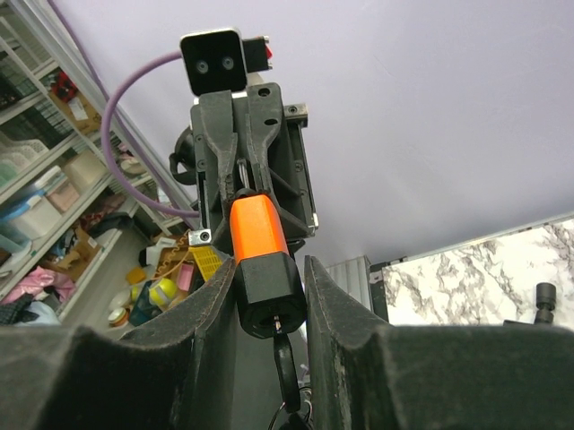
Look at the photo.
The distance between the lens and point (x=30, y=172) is 2.01 m.
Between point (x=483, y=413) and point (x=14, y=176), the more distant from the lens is point (x=14, y=176).
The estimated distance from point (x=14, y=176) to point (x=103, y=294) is 0.97 m.
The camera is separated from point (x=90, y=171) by 2.38 m.
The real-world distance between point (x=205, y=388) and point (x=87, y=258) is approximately 2.41 m.
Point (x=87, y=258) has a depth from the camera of 2.14 m.
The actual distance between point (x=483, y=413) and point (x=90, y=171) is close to 2.74 m.
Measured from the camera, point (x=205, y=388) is 0.07 m away.
